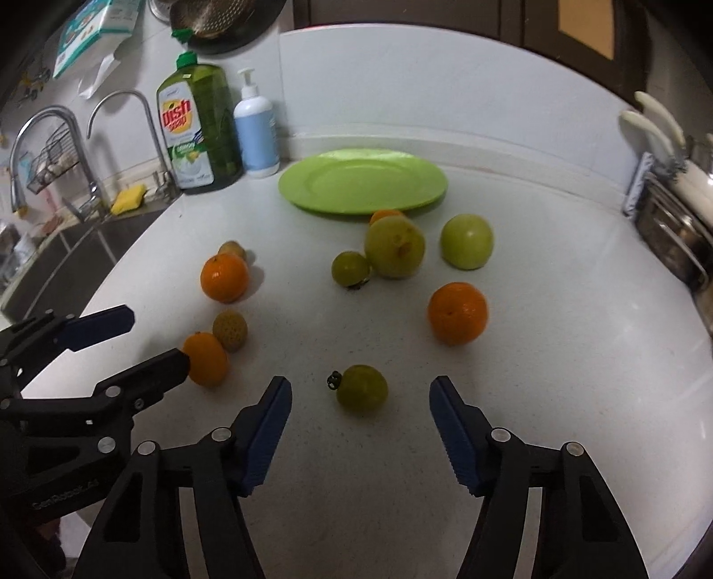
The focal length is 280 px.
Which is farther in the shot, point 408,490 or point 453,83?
point 453,83

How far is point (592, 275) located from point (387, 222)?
0.26 meters

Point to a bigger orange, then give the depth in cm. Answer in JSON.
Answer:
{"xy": [458, 313], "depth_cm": 16.1}

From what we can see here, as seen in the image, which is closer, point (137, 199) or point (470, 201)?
point (470, 201)

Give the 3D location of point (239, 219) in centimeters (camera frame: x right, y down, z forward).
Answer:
(-14.9, -10.7, 30.4)

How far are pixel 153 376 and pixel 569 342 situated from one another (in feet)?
0.92

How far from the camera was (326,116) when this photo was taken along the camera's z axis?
1.256 feet

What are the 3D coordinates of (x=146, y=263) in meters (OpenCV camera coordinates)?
(-0.260, -0.051, 0.258)

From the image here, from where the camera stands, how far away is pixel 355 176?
0.36m

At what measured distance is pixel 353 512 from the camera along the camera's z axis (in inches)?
4.55

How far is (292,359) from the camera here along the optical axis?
18.0 centimetres

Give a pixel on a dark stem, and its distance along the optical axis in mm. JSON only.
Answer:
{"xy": [335, 381], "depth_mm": 148}

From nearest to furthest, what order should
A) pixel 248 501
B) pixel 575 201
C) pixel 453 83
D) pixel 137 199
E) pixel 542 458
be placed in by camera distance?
pixel 542 458
pixel 248 501
pixel 453 83
pixel 575 201
pixel 137 199

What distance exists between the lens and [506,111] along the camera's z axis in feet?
1.07

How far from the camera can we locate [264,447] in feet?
0.25

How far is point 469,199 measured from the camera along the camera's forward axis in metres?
0.33

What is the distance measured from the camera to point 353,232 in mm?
274

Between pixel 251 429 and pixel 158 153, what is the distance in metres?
0.52

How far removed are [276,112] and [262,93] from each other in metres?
0.05
